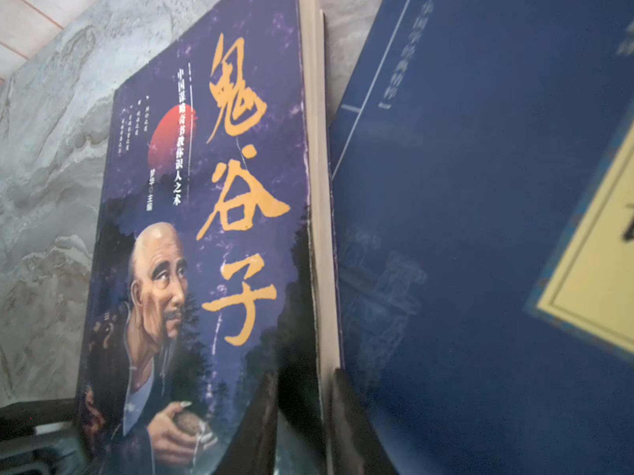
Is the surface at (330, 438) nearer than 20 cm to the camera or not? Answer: Yes
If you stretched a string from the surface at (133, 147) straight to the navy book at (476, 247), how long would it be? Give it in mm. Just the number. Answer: 182
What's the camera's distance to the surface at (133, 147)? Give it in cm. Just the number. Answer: 15.4
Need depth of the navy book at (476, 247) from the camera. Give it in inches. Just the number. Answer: 3.4
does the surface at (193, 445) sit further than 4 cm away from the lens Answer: Yes
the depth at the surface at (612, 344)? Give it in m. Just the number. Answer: 0.071
